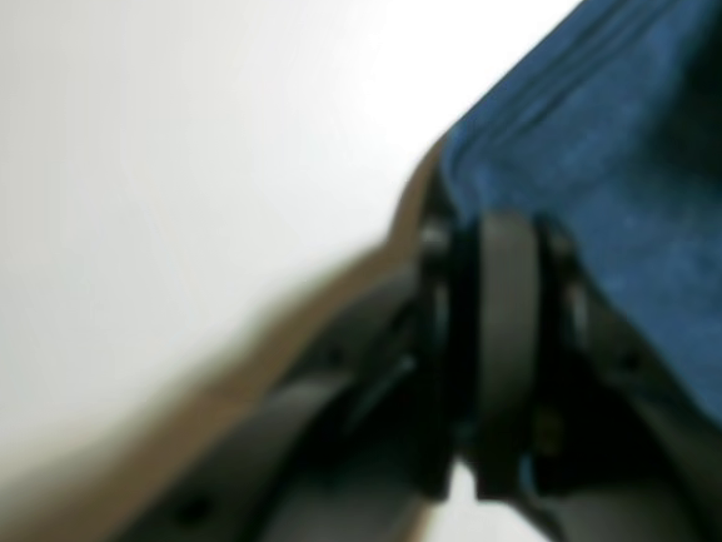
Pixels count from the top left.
The camera's distance to the spot at pixel (633,80) comes out to 133 millimeters.
The camera's distance to the spot at pixel (429,94) comes out to 124 millimeters.
From where the picture was taken, the spot at pixel (240,384) is about 118 millimeters away.
distance from the spot at pixel (429,94) to the spot at pixel (172,528) is roughly 86 millimeters
